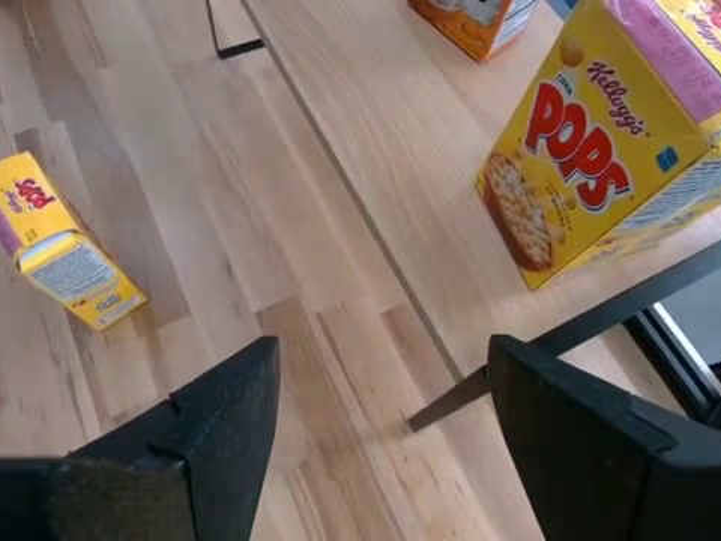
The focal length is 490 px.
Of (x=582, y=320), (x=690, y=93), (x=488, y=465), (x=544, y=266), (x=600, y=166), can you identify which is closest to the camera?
(x=690, y=93)

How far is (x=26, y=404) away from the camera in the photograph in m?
0.34

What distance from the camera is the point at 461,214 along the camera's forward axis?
0.27 meters

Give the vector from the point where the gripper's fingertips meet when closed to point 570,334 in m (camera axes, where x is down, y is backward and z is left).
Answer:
(0.009, -0.103, -0.084)

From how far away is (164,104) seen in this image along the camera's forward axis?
462 millimetres

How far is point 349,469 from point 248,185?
0.833 ft

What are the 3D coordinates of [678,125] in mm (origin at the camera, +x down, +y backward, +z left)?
(-46, -156, -100)

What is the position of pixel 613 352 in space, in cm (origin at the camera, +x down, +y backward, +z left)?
(6.8, -40.8, -21.0)

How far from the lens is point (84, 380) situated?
0.35m

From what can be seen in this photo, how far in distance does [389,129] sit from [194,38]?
32.6 centimetres

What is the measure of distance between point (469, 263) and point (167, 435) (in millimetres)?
215

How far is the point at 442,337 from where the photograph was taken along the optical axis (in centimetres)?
24.2

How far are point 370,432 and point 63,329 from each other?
9.79 inches

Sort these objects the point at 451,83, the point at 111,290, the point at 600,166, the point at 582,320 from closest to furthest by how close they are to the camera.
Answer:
the point at 600,166 < the point at 582,320 < the point at 451,83 < the point at 111,290

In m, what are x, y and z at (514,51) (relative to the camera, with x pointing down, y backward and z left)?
(-0.145, -0.325, -0.102)

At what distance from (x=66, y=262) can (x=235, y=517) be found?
255mm

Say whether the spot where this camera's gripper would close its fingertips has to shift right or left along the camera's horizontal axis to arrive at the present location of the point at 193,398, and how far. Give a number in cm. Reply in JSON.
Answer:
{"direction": "left", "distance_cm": 3.2}

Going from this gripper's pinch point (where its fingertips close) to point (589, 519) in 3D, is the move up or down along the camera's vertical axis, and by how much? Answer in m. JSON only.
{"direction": "down", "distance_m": 0.017}

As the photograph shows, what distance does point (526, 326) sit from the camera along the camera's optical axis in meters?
0.25

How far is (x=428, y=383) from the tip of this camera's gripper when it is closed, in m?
0.28

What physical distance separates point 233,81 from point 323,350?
0.945 feet

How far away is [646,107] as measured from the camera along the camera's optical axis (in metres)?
0.17

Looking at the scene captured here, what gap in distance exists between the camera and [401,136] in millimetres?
289

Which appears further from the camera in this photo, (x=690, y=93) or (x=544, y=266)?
(x=544, y=266)

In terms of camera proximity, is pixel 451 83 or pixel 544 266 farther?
pixel 451 83

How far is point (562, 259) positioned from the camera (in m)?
0.23
